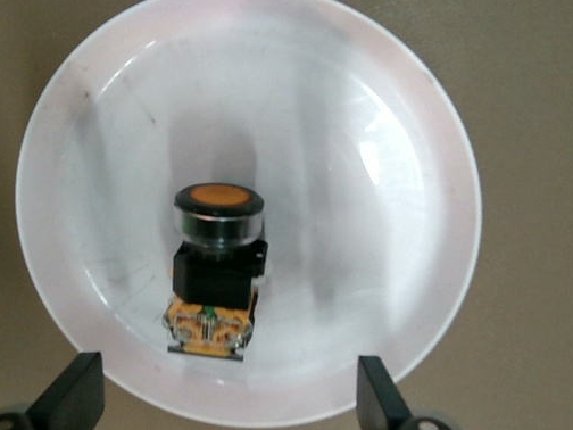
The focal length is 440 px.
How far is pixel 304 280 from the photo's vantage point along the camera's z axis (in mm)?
198

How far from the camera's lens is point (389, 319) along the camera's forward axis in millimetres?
197

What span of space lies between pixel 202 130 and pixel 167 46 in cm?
3.5

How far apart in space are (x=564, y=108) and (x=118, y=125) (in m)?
0.180

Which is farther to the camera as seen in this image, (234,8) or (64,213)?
(64,213)

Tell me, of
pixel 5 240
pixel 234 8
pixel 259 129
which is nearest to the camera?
pixel 234 8

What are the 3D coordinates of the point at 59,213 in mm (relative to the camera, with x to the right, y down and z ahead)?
(-99, -1, 186)

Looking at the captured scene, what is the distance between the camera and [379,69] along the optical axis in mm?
165

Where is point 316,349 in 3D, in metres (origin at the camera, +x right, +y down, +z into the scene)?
(0.014, 0.062, 0.205)

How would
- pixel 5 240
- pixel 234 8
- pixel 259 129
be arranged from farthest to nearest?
pixel 5 240 → pixel 259 129 → pixel 234 8

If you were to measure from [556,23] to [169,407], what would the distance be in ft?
0.738

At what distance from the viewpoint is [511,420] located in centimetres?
22.1

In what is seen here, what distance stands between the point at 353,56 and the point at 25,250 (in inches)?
6.07

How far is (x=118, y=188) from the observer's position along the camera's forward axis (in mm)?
188

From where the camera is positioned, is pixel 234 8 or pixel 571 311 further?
pixel 571 311

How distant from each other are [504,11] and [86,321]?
21.5 centimetres

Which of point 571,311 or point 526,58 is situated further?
point 571,311

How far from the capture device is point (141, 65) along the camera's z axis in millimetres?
170

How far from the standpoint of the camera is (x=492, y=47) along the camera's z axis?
0.171 metres

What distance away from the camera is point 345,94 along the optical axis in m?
0.173

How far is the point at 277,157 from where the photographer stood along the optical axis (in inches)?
7.19

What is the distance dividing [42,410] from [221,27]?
139 millimetres

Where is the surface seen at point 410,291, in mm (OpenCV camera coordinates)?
(53, 33, 193)
